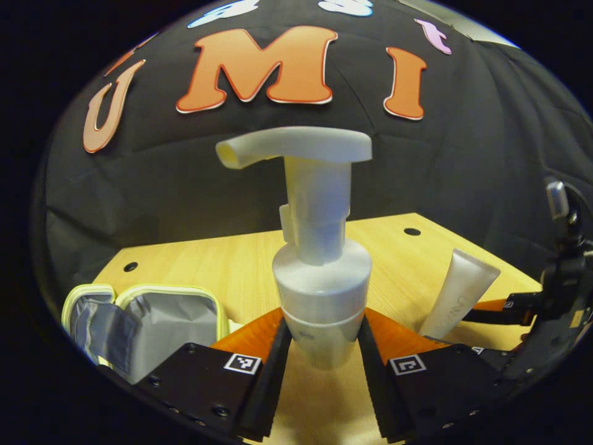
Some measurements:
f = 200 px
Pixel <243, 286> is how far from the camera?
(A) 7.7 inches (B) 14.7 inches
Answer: (B) 14.7 inches
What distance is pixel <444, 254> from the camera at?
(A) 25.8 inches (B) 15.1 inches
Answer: (B) 15.1 inches
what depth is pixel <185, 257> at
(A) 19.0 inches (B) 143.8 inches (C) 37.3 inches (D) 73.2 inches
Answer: (A) 19.0 inches
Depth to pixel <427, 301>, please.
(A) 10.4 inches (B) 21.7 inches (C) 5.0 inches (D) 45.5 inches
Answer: (A) 10.4 inches
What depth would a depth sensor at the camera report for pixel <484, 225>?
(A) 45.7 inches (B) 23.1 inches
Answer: (B) 23.1 inches
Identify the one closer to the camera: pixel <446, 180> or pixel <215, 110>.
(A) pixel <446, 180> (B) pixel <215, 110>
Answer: (B) pixel <215, 110>
